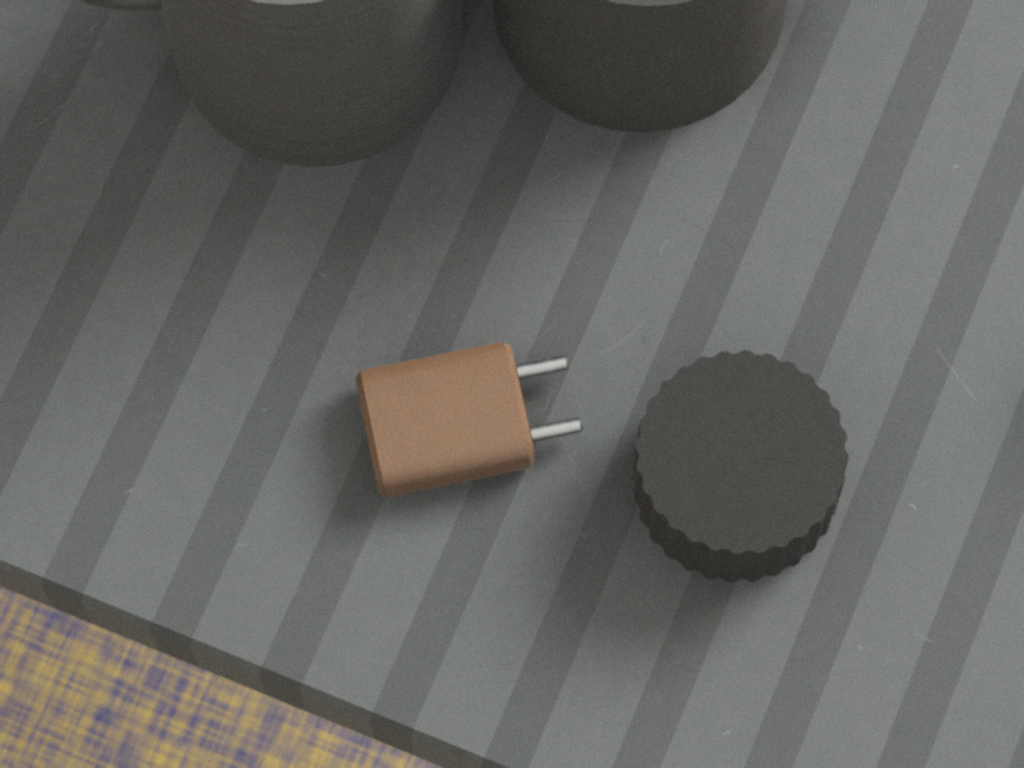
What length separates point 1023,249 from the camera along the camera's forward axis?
38.79 inches

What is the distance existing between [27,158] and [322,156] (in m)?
0.09

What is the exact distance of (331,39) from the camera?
911 mm

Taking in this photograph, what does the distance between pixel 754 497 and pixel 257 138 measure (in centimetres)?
18.1

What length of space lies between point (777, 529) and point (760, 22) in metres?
0.14

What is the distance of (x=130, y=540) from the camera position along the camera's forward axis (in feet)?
3.15

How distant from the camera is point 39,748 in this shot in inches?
67.41

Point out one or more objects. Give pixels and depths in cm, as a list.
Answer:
- charger [452, 418]: 95.4 cm

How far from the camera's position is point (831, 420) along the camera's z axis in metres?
0.94

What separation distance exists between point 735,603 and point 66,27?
10.38 inches

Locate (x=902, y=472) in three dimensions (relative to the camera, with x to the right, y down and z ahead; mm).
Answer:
(111, 25, 965)

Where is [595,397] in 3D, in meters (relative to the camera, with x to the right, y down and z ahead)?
(0.024, 0.004, 0.972)

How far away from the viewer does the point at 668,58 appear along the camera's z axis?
0.95 metres

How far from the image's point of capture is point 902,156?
0.99 meters

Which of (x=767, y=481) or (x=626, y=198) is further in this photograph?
(x=626, y=198)

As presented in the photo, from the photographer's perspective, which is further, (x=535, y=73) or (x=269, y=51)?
(x=535, y=73)

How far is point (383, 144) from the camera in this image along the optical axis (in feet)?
3.25
